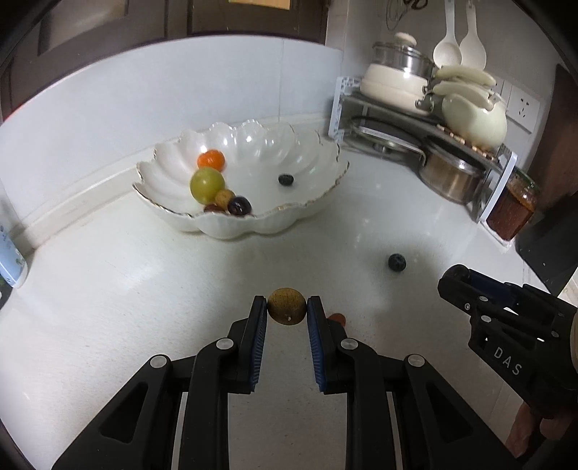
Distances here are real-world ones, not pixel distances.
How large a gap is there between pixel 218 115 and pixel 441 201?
18.59 inches

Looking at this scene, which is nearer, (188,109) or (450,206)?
(188,109)

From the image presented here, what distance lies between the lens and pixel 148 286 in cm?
20.2

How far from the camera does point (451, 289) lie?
0.132m

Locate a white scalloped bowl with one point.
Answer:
[306,214]

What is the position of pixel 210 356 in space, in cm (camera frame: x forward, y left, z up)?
(7.0, 2.8, -4.0)

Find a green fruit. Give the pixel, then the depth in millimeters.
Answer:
(206, 184), 261 millimeters

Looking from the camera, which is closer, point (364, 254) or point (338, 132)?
point (364, 254)

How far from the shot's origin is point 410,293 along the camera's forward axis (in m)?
0.216

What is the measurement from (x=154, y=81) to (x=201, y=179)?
0.208 meters

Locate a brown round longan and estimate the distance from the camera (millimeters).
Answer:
(287, 306), 119 millimeters

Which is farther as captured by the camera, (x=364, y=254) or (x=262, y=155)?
(x=262, y=155)

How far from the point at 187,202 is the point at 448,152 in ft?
1.546

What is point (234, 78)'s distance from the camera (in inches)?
12.51

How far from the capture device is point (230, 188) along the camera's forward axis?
31.8cm

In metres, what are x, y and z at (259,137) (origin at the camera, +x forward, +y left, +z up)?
(0.369, 0.048, 0.198)

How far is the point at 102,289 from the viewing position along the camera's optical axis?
7.44 inches

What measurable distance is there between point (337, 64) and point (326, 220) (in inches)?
17.41

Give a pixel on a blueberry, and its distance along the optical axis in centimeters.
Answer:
(285,179), 31.8 centimeters

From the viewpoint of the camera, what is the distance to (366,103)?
369 mm

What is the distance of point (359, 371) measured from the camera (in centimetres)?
6.2
